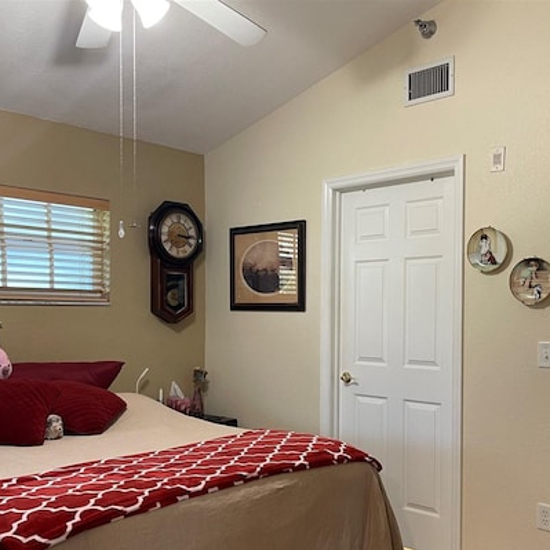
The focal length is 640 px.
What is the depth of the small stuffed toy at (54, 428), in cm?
283.5
